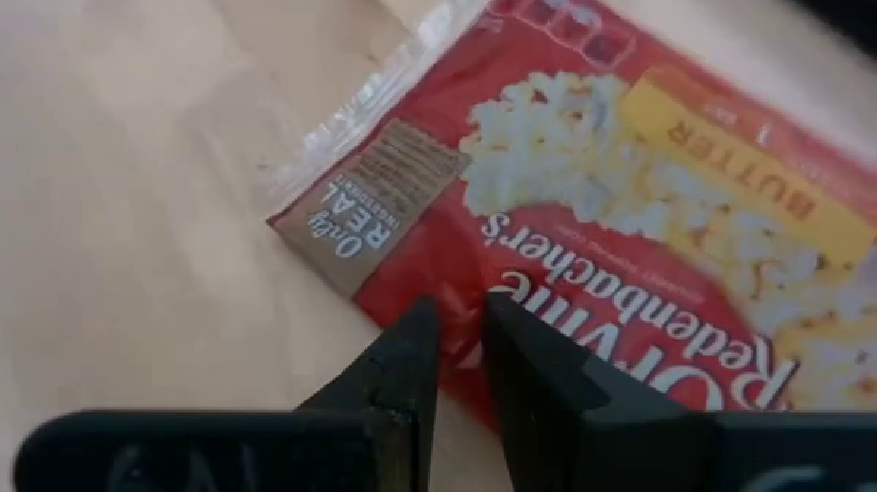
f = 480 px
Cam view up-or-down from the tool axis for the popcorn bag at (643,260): up
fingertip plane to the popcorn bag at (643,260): 0.5 cm
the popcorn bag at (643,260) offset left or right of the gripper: right 4.4 cm
